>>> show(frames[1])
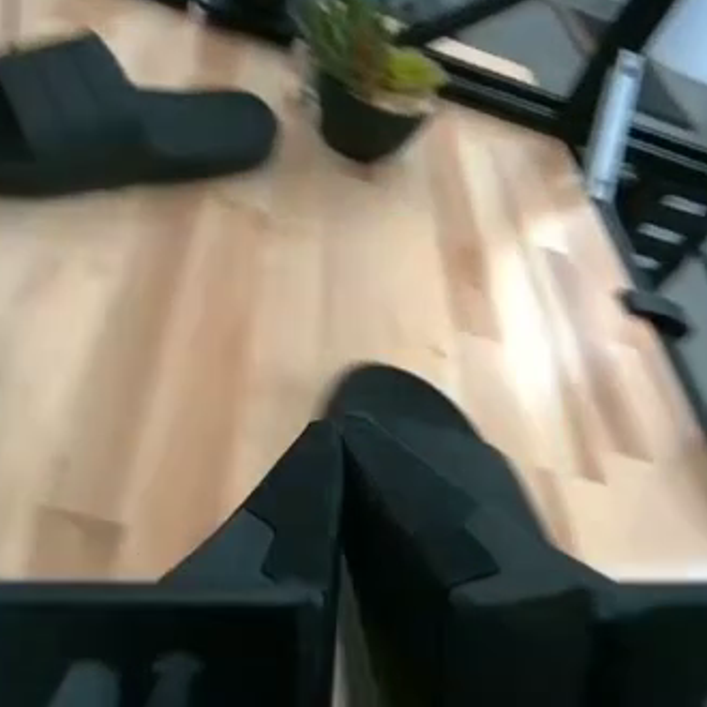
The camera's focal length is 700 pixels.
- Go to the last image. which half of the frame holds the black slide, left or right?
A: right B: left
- B
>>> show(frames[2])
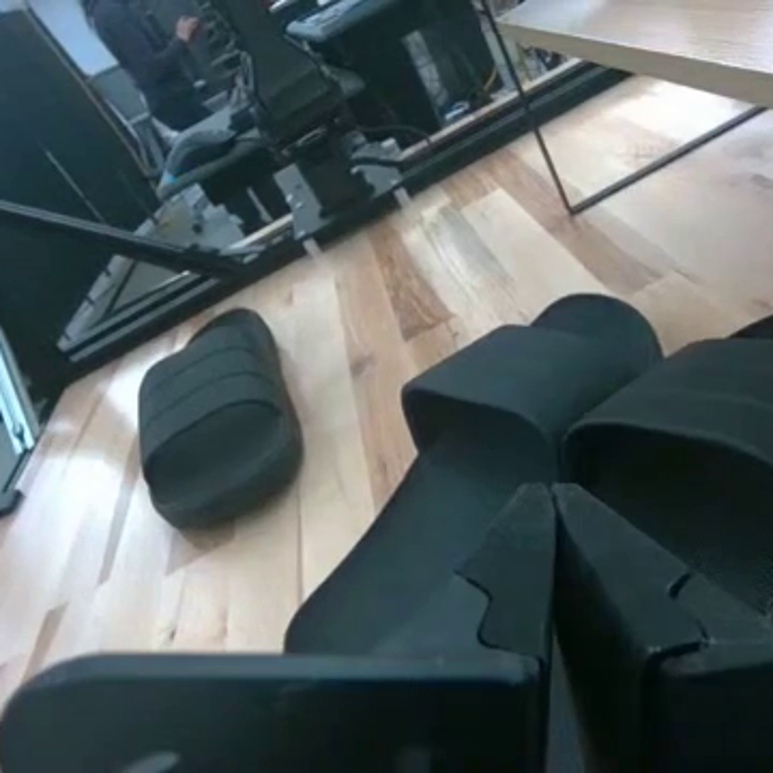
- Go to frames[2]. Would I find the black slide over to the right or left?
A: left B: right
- A
